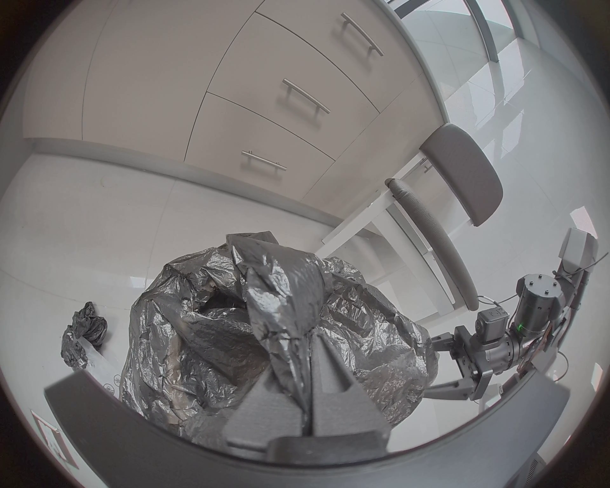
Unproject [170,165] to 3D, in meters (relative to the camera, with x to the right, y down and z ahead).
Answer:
(-0.446, -0.259, 0.417)

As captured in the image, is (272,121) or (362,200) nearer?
(272,121)

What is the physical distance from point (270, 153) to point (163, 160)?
13.96 inches

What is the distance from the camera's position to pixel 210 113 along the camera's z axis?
313 millimetres

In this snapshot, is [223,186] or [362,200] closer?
[223,186]

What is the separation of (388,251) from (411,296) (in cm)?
35.7

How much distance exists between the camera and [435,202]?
0.887 meters

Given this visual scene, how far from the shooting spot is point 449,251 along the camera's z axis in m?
0.253

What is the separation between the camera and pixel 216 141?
38.3 cm

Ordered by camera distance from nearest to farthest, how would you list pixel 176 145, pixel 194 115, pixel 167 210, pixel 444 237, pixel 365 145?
pixel 444 237, pixel 194 115, pixel 176 145, pixel 167 210, pixel 365 145

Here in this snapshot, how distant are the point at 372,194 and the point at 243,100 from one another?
65.7cm

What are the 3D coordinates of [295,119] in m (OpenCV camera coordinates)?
(-0.026, -0.350, 0.393)

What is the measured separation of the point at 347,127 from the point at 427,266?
45.8 centimetres

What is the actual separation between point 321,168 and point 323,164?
16 mm

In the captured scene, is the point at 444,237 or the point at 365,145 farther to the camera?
the point at 365,145

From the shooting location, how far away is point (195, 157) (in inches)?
15.70

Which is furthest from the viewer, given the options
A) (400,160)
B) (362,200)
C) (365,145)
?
(362,200)

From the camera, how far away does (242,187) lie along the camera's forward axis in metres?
0.594

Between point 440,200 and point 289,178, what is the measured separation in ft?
3.242

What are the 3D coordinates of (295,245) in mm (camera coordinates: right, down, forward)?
(-40, 5, 687)

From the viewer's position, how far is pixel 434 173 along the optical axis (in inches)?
26.92

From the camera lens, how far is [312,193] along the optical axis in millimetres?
661

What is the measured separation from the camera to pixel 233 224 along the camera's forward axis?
542 millimetres
